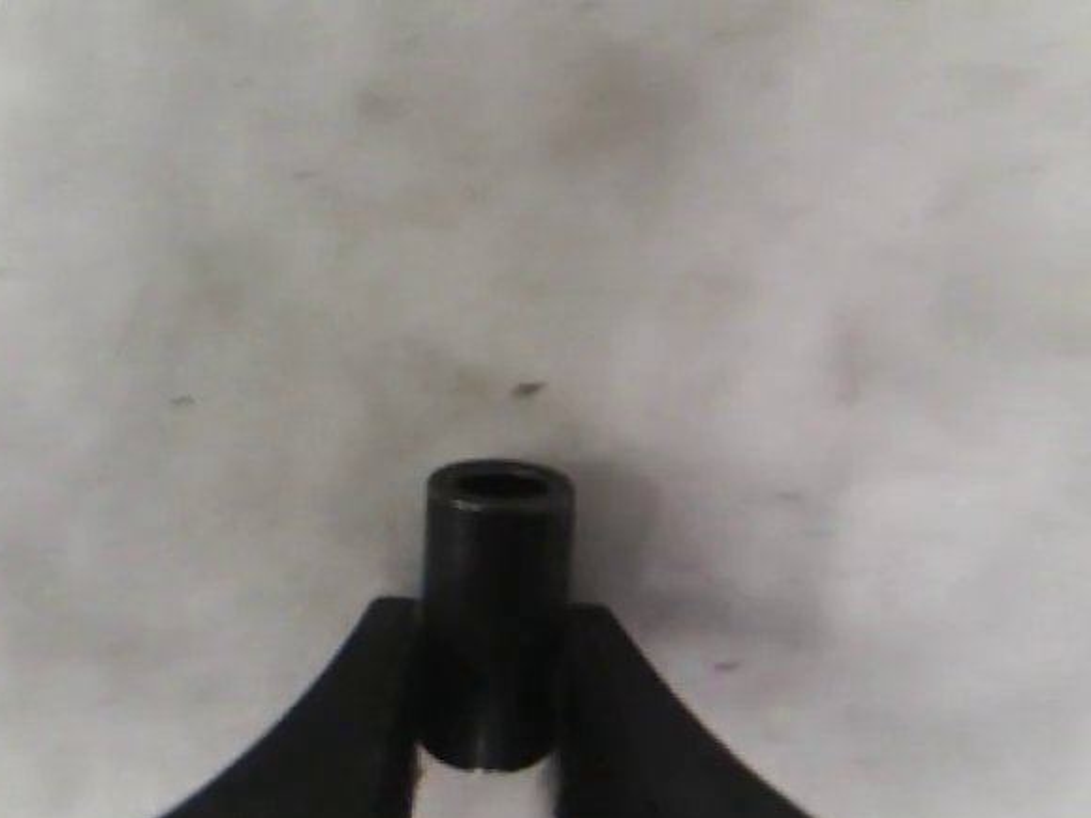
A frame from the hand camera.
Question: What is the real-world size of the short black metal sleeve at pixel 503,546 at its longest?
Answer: Around 0.036 metres.

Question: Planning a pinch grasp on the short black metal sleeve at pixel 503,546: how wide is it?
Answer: Around 0.016 metres.

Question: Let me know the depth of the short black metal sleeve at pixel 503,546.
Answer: Around 0.101 metres.

